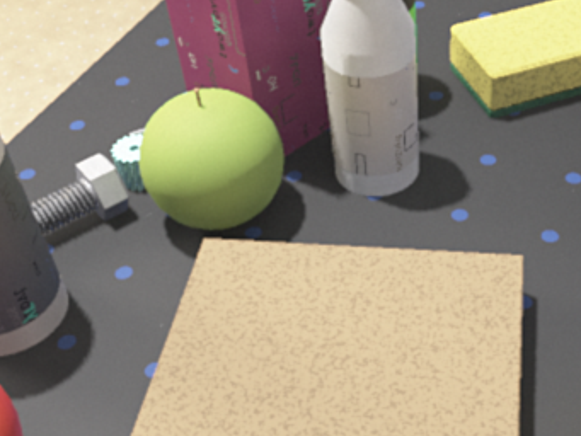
I want the one farther from the camera, pixel [430, 240] or pixel [396, 382].
=> pixel [430, 240]
What's the depth to pixel [391, 406]?
=> about 40.2 cm
Can you tell how much farther the camera is from pixel [578, 164] than from pixel [280, 382]?
=> about 12.8 cm
